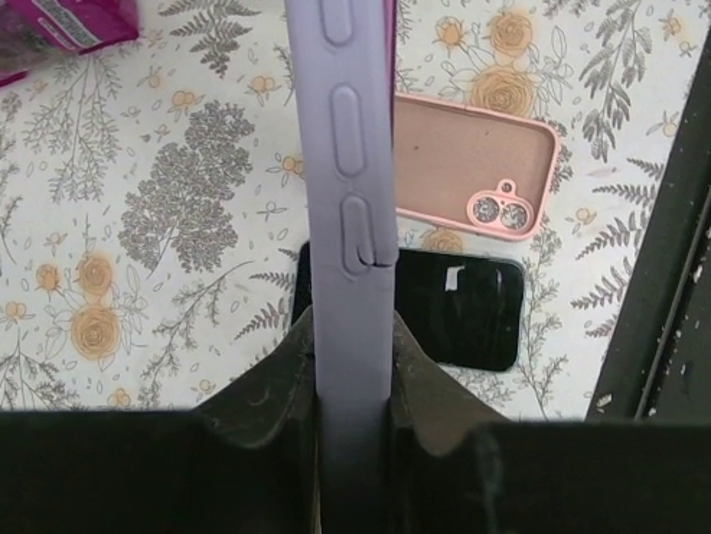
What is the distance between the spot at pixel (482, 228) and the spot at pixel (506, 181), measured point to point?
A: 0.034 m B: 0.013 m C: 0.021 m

A: 0.034 m

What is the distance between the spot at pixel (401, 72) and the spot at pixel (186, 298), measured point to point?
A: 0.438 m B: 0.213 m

B: 0.213 m

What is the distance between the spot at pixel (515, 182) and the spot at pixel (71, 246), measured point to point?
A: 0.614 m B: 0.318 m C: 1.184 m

B: 0.318 m

